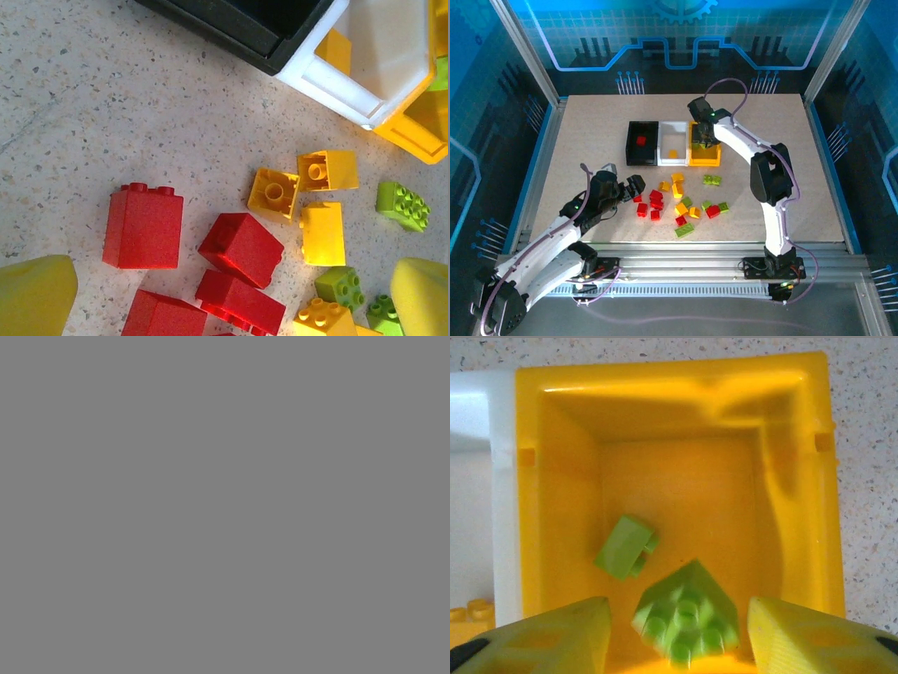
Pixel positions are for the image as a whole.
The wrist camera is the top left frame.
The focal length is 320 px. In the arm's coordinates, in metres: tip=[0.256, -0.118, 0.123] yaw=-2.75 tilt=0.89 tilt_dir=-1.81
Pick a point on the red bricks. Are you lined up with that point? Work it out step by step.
Red bricks: pixel (142, 226)
Where the gripper would land if lowered straight down: (134, 251)
Gap right in the picture ≈ 0.003 m
Gap up in the picture ≈ 0.012 m
Picture right, in the arm's axes = (cos(yaw), sin(yaw)) = (cos(-2.75), sin(-2.75)) = (-0.924, -0.382)
Picture up, in the arm's axes = (-sin(yaw), cos(yaw)) = (0.382, -0.924)
Move = gap right × picture right + gap up × picture up = 0.003 × (-0.924, -0.382) + 0.012 × (0.382, -0.924) = (0.002, -0.012) m
New position = tip + move = (0.256, -0.118) + (0.002, -0.012) = (0.258, -0.130) m
Length of the move = √(0.002² + (-0.012)²) = 0.012 m
Lined up (within 0.02 m)? 0.012 < 0.02, so yes
